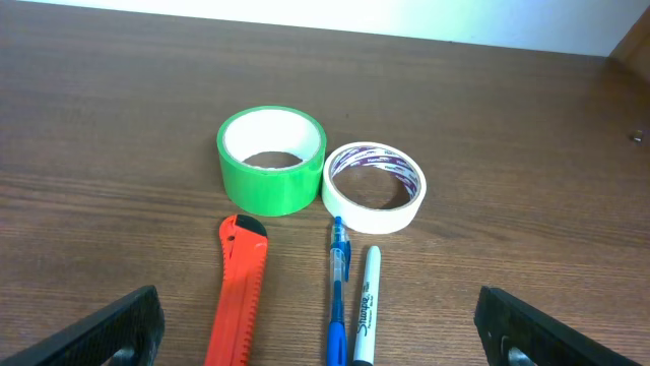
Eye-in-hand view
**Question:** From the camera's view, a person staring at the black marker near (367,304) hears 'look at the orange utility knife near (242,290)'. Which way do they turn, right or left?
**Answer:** Left

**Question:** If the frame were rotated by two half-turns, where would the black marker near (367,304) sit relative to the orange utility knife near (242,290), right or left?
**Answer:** Right

